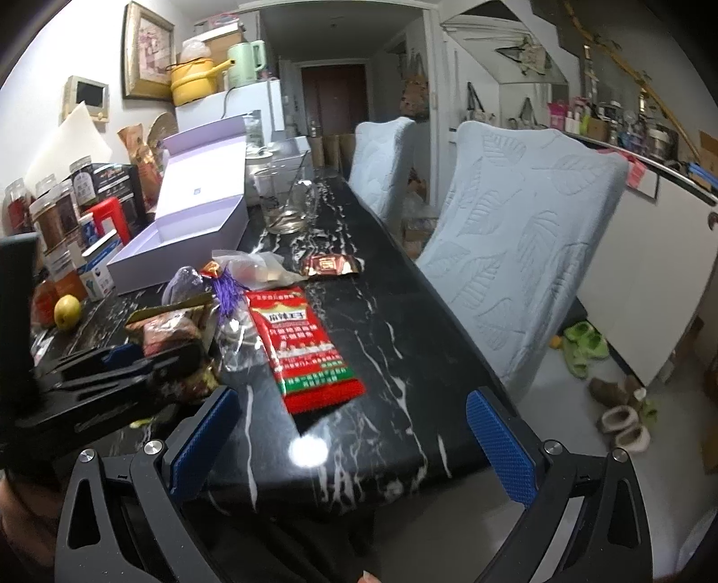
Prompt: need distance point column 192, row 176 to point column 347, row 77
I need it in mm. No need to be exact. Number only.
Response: 3795

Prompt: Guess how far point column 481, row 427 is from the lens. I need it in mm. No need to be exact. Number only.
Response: 91

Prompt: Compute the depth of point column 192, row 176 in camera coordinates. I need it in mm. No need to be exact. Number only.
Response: 513

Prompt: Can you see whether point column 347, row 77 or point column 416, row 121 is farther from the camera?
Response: point column 347, row 77

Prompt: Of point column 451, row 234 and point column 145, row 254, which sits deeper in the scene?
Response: point column 451, row 234

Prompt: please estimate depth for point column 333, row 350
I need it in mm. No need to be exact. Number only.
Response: 208

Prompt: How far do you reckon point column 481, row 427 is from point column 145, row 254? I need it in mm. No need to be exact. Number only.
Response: 441

